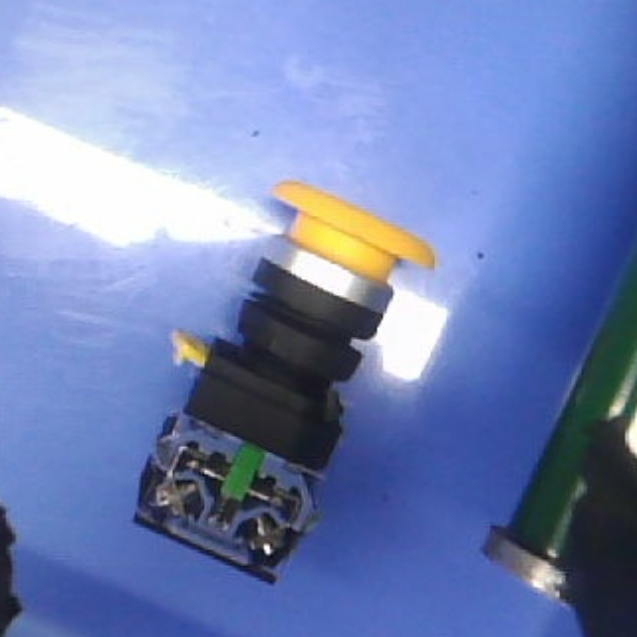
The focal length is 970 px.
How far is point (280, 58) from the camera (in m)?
0.23
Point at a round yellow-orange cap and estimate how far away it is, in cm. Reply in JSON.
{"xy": [334, 229], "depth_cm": 19.8}
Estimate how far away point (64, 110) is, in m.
0.22
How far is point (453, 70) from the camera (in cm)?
22.7
